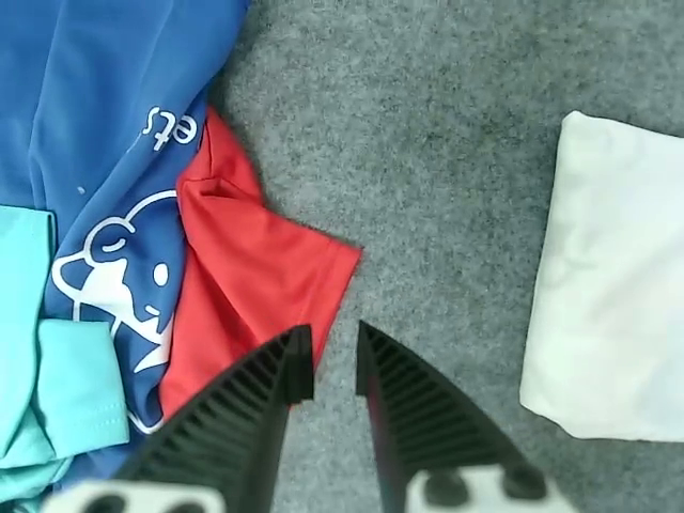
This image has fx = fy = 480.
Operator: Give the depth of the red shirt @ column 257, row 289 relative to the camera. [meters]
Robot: 0.245
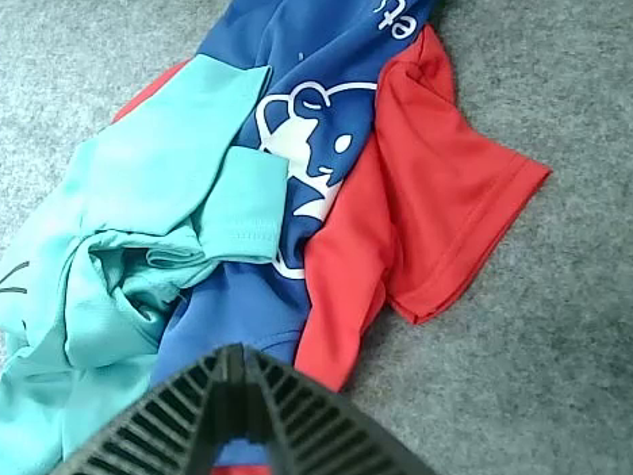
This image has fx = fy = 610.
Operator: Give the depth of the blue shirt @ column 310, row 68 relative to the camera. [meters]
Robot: 0.320
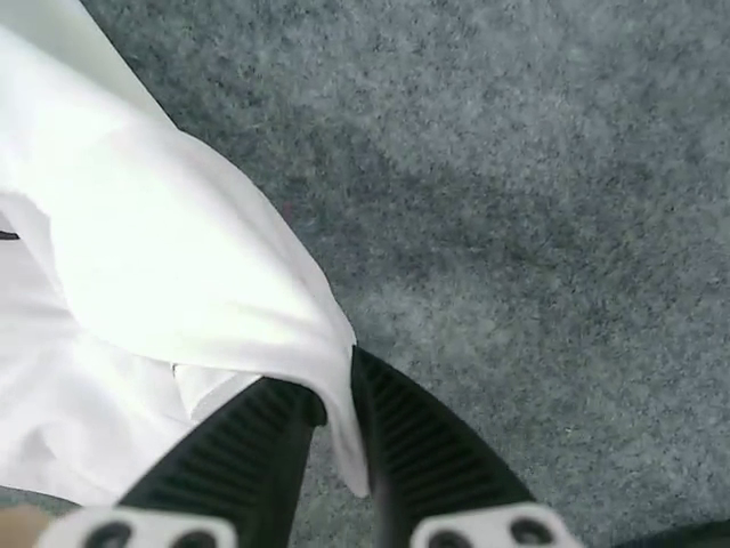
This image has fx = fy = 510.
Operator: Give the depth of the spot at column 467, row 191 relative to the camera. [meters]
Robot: 0.236
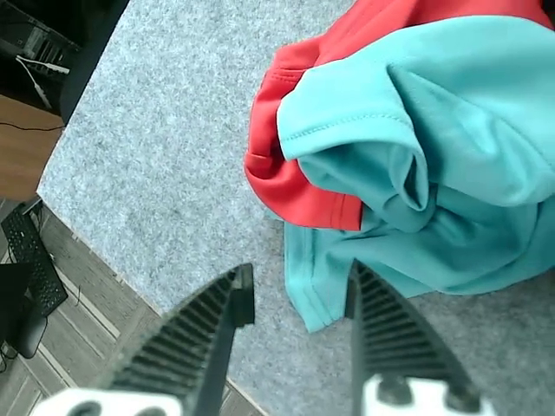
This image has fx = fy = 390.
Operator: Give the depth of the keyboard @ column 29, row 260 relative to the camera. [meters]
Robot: 1.339
